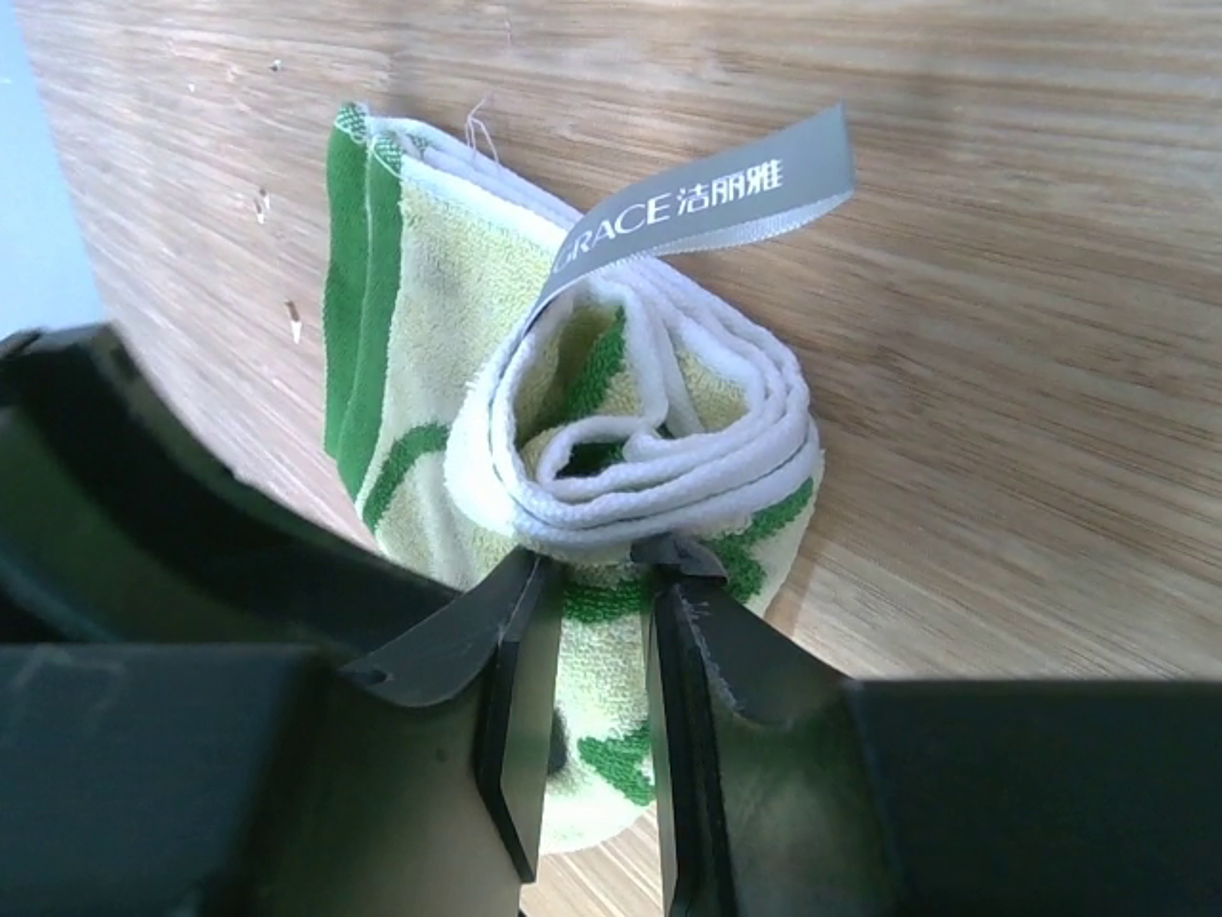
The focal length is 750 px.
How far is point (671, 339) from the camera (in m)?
0.135
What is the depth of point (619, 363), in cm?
13.3
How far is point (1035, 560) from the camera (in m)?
0.111
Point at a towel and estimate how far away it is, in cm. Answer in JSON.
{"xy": [621, 419], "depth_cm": 13.0}
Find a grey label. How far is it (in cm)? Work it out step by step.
Position in the image: (753, 191)
Endpoints: (552, 267), (850, 154)
Span in pixels = √((850 - 552)² + (267 - 154)²) = 319 px
Actual span ≈ 5.0 cm
Distance = focal length · actual span / span in pixels = 750 · 5.0 / 319 = 11.8 cm
